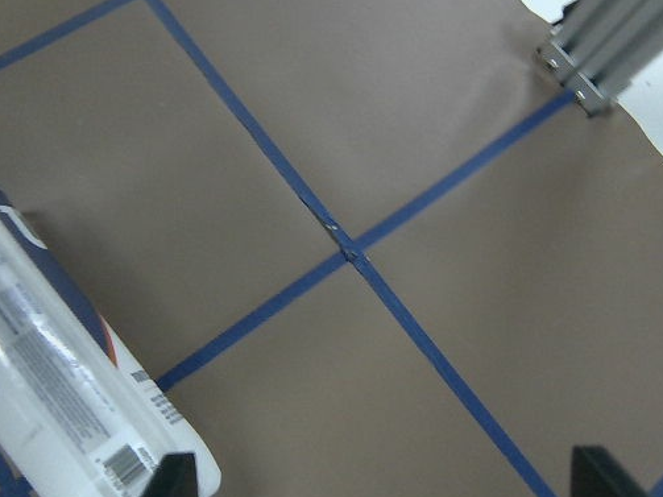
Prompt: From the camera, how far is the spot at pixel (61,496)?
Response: 28.5 cm or so.

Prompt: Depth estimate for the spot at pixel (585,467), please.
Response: The depth is 13.7 cm.

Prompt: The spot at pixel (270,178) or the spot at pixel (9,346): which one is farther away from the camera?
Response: I think the spot at pixel (270,178).

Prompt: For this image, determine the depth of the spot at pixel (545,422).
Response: 39.2 cm.

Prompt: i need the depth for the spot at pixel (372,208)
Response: About 41.5 cm from the camera.

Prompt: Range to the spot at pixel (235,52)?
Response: The spot at pixel (235,52) sits about 43.3 cm away.

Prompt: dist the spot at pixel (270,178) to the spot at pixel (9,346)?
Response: Around 18.9 cm, point to point.

